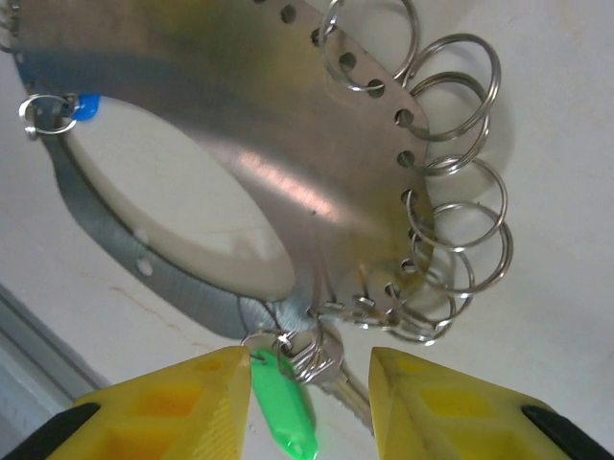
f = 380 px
Nearer to camera: pixel [77, 311], or the green key at [284, 402]?
Options: the green key at [284, 402] | pixel [77, 311]
the green key at [284, 402]

Measure the green key at [284, 402] to pixel [346, 412], straight line.
Options: 0.115 m | 0.252 m | 0.053 m | 0.024 m
0.024 m

Please tell me the depth of pixel [280, 273] as seen from the camera.
Options: 0.214 m | 0.632 m | 0.368 m | 0.125 m
0.125 m

Between pixel [276, 169] and pixel [529, 333], how far is it?
Options: 0.040 m | 0.081 m
0.081 m

What's the length of the vector from pixel [280, 273] to pixel [77, 311]?
Options: 0.248 m | 0.130 m
0.130 m

what's the real distance pixel [463, 389] to pixel [143, 352]
Options: 1.409 m | 0.151 m | 0.318 m | 0.669 m
0.151 m

Say the depth of pixel [276, 169].
Options: 0.180 m | 0.112 m | 0.288 m
0.112 m

